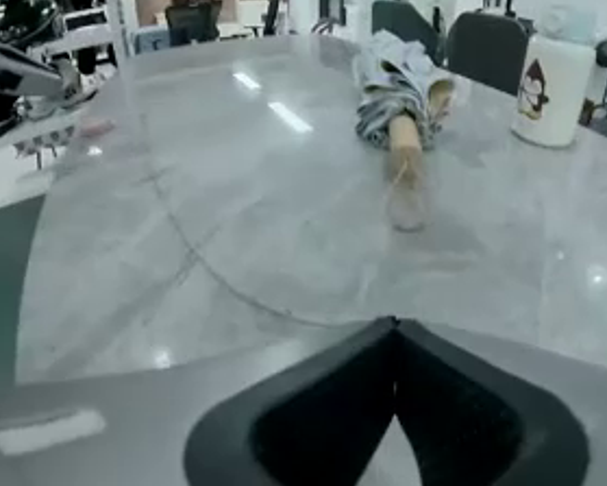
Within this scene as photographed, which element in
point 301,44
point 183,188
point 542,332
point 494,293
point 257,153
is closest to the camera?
point 542,332

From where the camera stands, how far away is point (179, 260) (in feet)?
0.806

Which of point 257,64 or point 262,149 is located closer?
point 262,149

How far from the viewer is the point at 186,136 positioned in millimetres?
400

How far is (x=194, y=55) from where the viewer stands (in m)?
0.789

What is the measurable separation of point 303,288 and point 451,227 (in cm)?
12.1

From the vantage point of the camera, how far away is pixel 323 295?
0.210 m

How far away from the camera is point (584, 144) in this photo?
0.304 m

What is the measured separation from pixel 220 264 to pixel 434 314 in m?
0.145

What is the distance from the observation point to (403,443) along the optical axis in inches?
5.58

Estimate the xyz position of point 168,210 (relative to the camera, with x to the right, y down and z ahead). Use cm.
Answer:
(-11.7, -2.5, 29.0)

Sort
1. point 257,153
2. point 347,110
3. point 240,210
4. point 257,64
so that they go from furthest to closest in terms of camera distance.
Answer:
point 257,64, point 347,110, point 257,153, point 240,210

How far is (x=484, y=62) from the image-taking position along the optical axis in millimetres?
1159

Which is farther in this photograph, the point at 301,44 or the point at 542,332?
the point at 301,44

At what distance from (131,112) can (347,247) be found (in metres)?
0.438

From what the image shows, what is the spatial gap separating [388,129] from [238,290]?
22.1 cm

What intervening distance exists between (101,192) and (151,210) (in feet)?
0.251

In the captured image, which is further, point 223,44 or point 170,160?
point 223,44

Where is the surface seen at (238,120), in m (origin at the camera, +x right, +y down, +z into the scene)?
(-0.092, -0.157, 0.425)

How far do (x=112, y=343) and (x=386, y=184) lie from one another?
0.239m

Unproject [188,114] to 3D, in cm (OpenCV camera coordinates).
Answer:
(-17.4, -17.6, 45.9)

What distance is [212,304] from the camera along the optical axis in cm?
21.5

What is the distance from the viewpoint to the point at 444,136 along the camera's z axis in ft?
1.153
